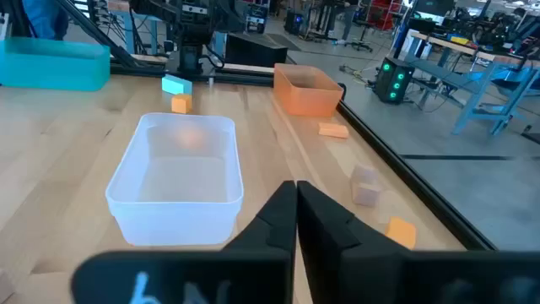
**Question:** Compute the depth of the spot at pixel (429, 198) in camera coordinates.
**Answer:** 16.3 inches

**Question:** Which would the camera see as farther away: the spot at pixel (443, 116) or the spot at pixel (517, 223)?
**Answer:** the spot at pixel (443, 116)

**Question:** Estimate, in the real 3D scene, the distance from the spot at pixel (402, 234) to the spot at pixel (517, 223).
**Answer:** 96.0 inches

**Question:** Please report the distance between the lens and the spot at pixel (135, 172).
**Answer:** 13.0 inches

